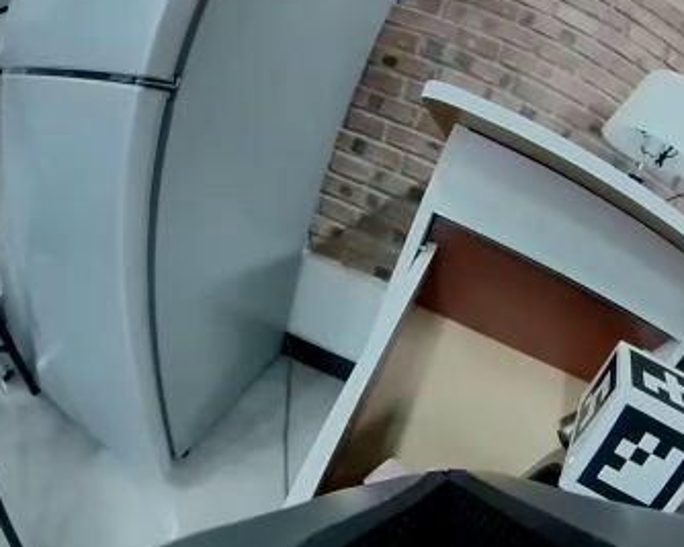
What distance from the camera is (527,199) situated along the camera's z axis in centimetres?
23.4

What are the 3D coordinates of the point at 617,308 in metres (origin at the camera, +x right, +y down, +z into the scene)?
(0.278, 0.026, 0.236)

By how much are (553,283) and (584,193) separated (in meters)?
0.103

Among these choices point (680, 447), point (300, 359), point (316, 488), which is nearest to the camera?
point (680, 447)

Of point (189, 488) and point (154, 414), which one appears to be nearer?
point (154, 414)

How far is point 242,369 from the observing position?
78.4cm

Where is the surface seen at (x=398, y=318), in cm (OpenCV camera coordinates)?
(4.3, 3.5, 24.0)

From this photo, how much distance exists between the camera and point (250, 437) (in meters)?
0.712

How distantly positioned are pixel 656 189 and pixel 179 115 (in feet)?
3.259

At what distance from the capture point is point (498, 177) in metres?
0.240

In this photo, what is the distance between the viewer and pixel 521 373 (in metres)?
0.317

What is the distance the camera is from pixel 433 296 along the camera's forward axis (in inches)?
14.18

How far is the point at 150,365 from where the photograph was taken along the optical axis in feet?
1.504

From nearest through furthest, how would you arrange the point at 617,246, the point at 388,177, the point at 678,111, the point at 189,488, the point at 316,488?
the point at 316,488 → the point at 617,246 → the point at 678,111 → the point at 189,488 → the point at 388,177

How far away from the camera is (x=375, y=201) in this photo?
0.845 m

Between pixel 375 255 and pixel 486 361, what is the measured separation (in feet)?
1.917

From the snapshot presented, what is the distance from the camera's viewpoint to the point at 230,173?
488 millimetres

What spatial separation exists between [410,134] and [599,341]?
26.30 inches

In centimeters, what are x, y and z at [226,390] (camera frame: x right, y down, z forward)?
(-28.7, 26.7, 72.9)

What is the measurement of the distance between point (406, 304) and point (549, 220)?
0.479ft

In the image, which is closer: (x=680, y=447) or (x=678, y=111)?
(x=680, y=447)

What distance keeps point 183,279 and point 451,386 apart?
412mm

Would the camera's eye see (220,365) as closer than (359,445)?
No
